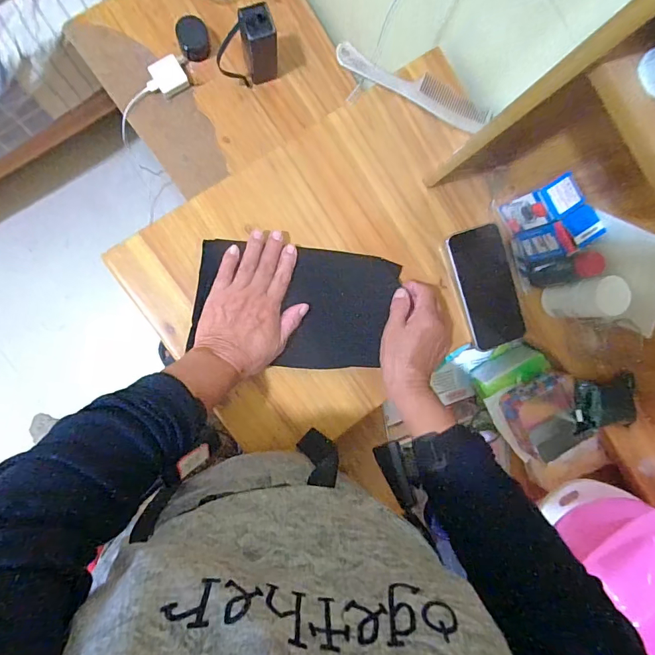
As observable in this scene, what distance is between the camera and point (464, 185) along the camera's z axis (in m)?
0.55

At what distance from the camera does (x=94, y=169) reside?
45.86 inches

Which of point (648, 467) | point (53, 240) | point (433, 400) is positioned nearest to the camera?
point (433, 400)

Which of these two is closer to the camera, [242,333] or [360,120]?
[242,333]

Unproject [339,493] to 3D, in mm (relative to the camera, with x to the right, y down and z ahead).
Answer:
(10, 138, 341)

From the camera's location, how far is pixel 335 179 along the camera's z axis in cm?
52.4

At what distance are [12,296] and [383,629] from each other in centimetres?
145.2

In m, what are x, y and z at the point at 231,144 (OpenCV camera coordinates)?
(-0.180, -0.343, 0.768)

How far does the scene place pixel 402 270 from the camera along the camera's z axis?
53.8cm

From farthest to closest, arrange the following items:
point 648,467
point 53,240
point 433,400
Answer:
point 53,240 → point 648,467 → point 433,400

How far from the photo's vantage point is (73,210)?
122.5 cm

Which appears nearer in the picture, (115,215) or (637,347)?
(637,347)

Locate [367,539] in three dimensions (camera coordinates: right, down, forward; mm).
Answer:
(28, 150, 288)

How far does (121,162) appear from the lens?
1168mm

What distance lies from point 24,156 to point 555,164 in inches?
44.93

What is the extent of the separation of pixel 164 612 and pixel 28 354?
1.40 meters

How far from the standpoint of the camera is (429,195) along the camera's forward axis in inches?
21.35

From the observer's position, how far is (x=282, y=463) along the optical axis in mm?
417

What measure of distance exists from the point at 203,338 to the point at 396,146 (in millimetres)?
347

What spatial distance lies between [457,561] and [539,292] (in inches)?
14.34

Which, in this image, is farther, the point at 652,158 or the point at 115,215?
the point at 115,215

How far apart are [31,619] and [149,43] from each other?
0.86m

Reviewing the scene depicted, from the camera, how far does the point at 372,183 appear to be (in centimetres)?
53.3
